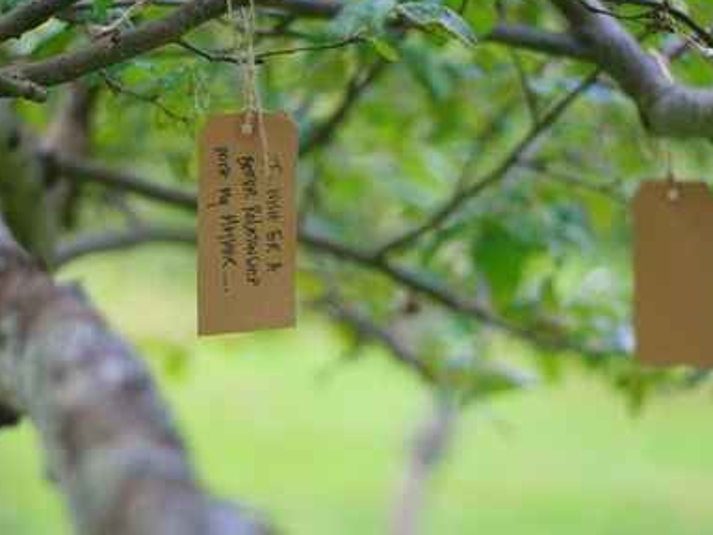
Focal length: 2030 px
Prompt: How long is the brown paper tag at 246,225 from one end to the other? Answer in a sentence.
Response: Measured along its longest side, the brown paper tag at 246,225 is about 10.2 cm.

Prompt: Before I do anything, I need to know how wide the brown paper tag at 246,225 is. Answer in a sentence.
Response: The real width of the brown paper tag at 246,225 is roughly 4.7 cm.

Prompt: The tree branch at 329,249 or the second paper tag hanging, farther from camera? Answer in a sentence.
Response: Checking the tree branch at 329,249 against the second paper tag hanging, the farther from the camera turns out to be the tree branch.

Prompt: What distance separates the tree branch at 329,249 from the second paper tag hanging at 676,274? Reply in plain English.
Response: Straight-line distance, the tree branch at 329,249 to the second paper tag hanging at 676,274: 43.5 cm.

